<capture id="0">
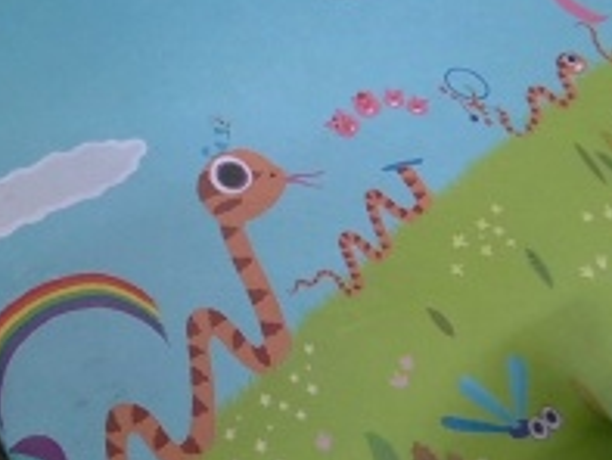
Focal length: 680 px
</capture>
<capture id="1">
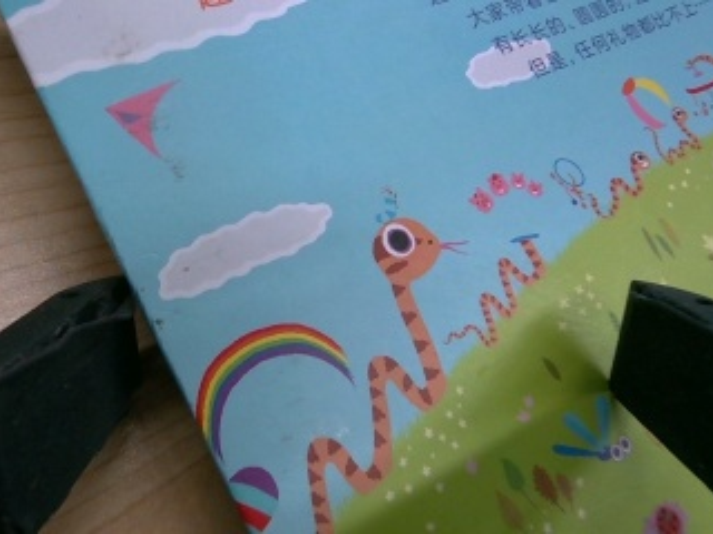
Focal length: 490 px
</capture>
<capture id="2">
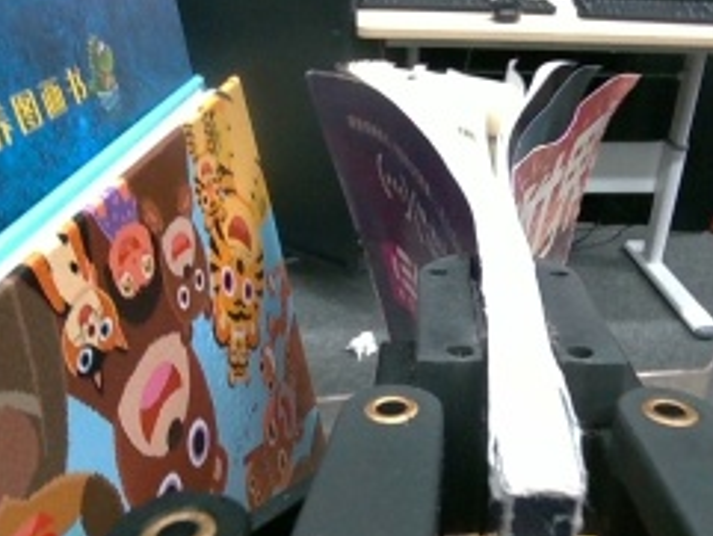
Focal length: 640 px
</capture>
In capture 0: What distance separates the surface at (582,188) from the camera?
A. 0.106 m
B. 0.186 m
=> A. 0.106 m
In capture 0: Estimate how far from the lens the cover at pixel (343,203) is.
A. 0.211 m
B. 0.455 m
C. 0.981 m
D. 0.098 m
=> D. 0.098 m
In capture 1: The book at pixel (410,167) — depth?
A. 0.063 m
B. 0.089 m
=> B. 0.089 m
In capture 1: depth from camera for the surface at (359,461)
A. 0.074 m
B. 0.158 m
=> A. 0.074 m
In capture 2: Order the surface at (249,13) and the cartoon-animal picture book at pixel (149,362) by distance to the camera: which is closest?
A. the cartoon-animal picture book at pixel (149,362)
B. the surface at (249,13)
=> A. the cartoon-animal picture book at pixel (149,362)
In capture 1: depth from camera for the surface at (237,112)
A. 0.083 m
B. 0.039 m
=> A. 0.083 m
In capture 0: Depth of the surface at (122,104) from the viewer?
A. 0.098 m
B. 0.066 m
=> A. 0.098 m
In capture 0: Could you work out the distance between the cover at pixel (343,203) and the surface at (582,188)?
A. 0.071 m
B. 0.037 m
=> B. 0.037 m
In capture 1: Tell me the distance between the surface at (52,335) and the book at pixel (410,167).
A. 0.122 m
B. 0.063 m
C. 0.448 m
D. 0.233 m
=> B. 0.063 m
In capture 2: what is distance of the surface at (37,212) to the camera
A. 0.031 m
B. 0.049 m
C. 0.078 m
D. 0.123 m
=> D. 0.123 m
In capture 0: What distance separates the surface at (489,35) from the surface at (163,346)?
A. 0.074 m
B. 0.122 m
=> A. 0.074 m
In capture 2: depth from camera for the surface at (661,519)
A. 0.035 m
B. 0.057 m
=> B. 0.057 m
